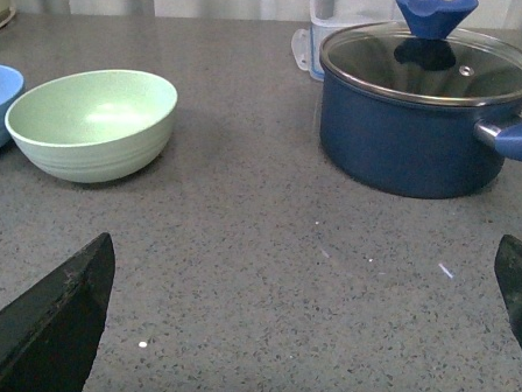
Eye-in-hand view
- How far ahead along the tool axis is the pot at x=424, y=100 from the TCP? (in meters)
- 0.213 meters
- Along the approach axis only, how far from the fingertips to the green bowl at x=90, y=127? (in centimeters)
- 31.2 centimeters
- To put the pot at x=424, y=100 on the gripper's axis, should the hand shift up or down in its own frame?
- down
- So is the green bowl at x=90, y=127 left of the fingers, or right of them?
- left
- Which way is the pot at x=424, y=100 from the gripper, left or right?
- right
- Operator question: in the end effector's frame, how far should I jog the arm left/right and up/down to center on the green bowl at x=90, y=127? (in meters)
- 0.168 meters to the left; 0.139 meters down
